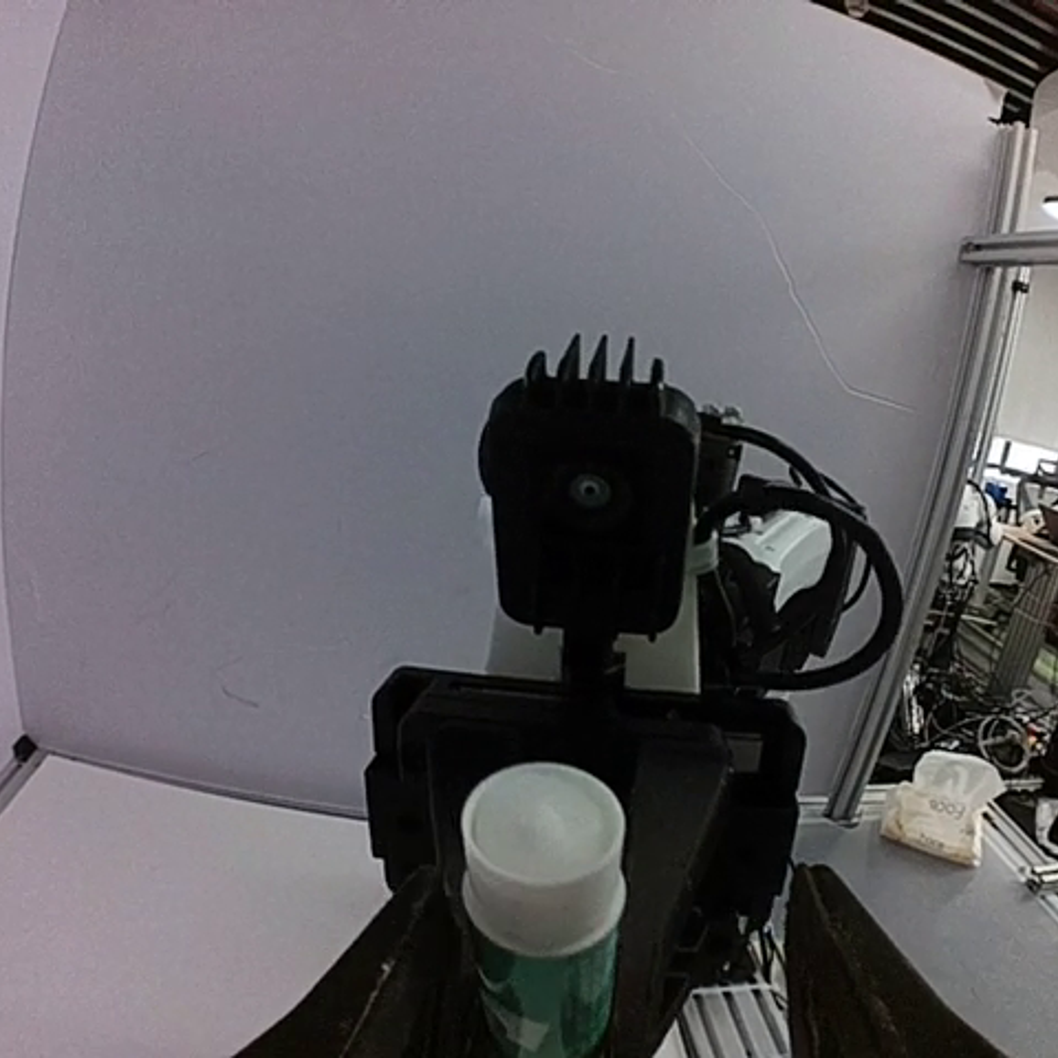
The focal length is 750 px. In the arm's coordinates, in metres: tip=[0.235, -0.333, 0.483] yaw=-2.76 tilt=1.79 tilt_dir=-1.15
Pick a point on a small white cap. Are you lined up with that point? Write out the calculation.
Small white cap: at (543, 825)
Going straight down, the gripper lands at: (600, 1013)
Offset right in the picture: about -0.012 m
Offset up in the picture: about -0.011 m, after correcting for the viewing angle (in raw pixels, the point is above the landing spot)
Picture right, in the arm's axes = (cos(yaw), sin(yaw)) = (cos(-2.76), sin(-2.76)) = (-0.928, -0.372)
Picture up, in the arm's axes = (-sin(yaw), cos(yaw)) = (0.372, -0.928)
Move = offset right * picture right + offset up * picture up = -0.012 * (-0.928, -0.372) + (-0.011) * (0.372, -0.928) = (0.007, 0.015) m
Goal = tip + move = (0.235, -0.333) + (0.007, 0.015) = (0.242, -0.318) m
Length of the move = sqrt(0.007^2 + 0.015^2) = 0.017 m
Lined up (within 0.02 m)? 0.017 < 0.02, so yes
